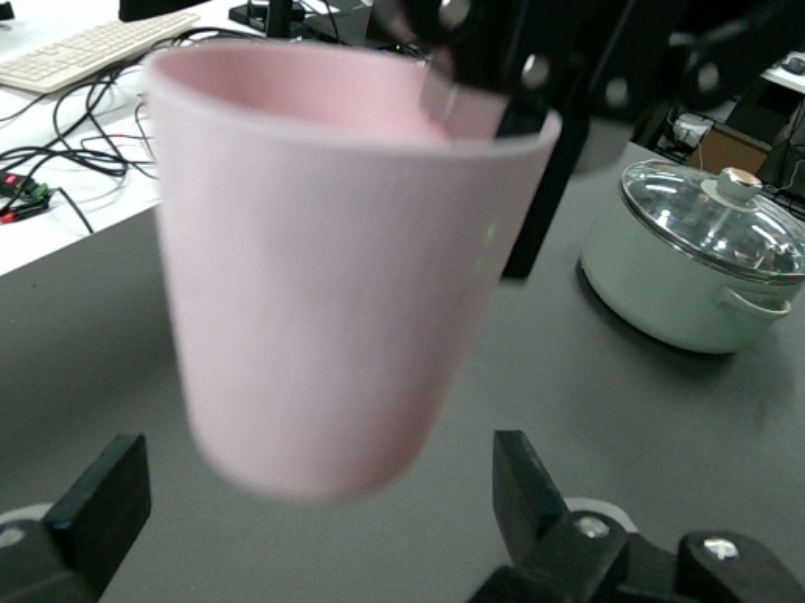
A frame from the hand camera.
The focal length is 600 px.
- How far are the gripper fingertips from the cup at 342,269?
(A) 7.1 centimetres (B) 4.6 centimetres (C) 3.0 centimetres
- (A) 7.1 centimetres
